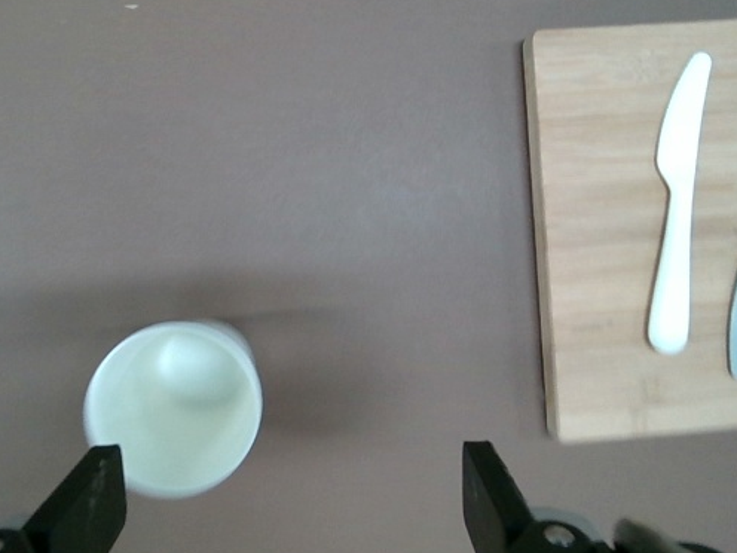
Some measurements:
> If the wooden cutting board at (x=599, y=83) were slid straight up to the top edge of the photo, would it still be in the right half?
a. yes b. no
a
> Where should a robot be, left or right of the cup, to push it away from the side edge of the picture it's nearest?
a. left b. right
a
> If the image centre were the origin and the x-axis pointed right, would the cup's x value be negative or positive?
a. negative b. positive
a
